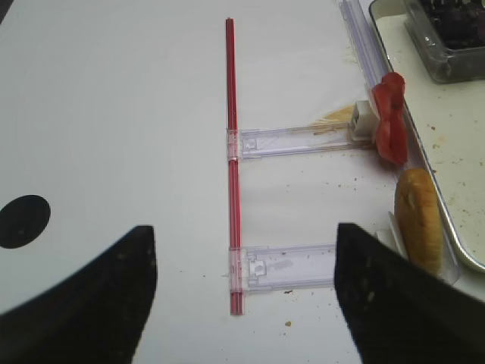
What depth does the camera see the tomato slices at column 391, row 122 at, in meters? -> Depth: 0.344 m.
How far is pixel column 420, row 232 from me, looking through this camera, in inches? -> Approximately 9.9 in.
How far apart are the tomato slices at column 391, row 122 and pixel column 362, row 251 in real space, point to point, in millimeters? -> Straight line: 277 mm.
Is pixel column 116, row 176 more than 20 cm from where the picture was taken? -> yes
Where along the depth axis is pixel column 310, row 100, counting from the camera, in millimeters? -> I'd estimate 437 mm.
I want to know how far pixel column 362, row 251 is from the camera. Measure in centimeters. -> 9.5 cm or so.
